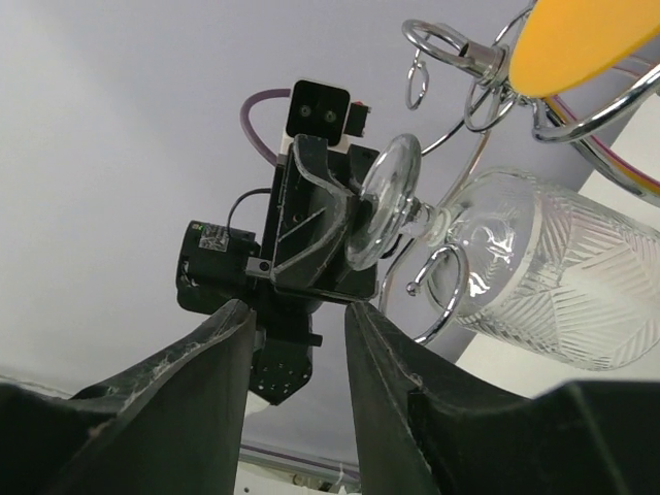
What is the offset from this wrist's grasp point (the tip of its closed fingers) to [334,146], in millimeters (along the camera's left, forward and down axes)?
(-13, 172, -90)

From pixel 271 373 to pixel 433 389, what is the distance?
32.2 cm

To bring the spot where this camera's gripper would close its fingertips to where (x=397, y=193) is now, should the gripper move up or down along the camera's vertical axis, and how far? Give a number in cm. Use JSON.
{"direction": "up", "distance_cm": 3.9}

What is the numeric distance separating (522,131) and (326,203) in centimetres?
50.0

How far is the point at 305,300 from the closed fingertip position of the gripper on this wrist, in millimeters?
197

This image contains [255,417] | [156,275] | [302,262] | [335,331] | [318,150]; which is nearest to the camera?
[302,262]

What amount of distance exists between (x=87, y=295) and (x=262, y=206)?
34.9cm

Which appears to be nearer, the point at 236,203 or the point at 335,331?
the point at 236,203

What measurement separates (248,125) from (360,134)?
318 millimetres

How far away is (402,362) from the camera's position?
85mm

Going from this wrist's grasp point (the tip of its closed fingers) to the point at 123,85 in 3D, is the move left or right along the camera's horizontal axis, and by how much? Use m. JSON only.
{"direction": "left", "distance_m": 0.261}

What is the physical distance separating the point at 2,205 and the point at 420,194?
0.63 m

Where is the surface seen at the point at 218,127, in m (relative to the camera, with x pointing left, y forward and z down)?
(0.154, 0.601, -0.165)

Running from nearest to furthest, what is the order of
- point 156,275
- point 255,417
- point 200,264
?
point 200,264
point 156,275
point 255,417

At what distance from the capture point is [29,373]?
2.680 ft

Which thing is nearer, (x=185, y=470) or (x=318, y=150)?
(x=185, y=470)

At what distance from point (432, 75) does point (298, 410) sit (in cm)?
65.4

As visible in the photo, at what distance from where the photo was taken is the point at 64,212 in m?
0.65

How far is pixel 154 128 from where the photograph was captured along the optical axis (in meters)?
0.60

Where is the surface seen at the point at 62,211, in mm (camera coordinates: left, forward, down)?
(408, 652, -54)

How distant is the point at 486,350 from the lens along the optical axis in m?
0.68

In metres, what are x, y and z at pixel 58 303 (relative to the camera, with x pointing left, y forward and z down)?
(0.467, 0.736, 0.096)

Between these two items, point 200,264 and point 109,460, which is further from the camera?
point 200,264

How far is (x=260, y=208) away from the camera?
0.66 m

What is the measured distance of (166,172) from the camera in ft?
2.06

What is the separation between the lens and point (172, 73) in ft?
1.85

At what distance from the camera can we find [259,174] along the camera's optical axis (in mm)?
636
